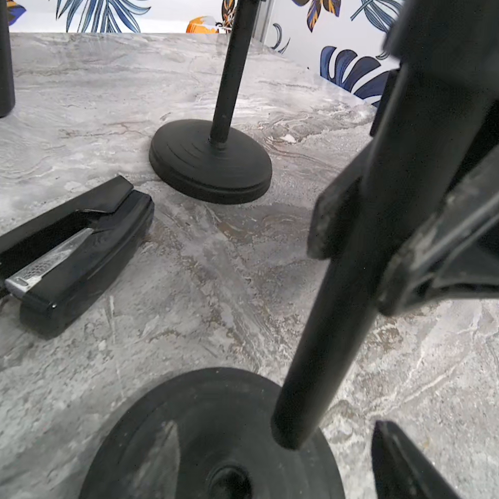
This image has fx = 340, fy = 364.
[request] how far ahead of the gripper tips is the black pole @ (x=245, y=18) along its axis
(in mm) No need to be exact. Format: JSON
[reply] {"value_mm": 246}
[request] how much to move the arm left or right and up or down so it lines up with the clip-topped stand pole @ (x=207, y=159)
(in mm) No need to be exact. Format: JSON Count right and down as positive.
[reply] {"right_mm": -61, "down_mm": -16}
[request] How far must the end effector move forward until its tips are level with the clip-topped stand pole @ (x=207, y=159)? (in mm) No need to be exact. Format: JSON
[reply] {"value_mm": 239}
[request] Teleop check: in the wrist view, should I jog up or down to line up with the black pole @ (x=245, y=18), and how far? (in mm) No need to be exact. Format: JSON Count down as positive.
[reply] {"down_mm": -115}
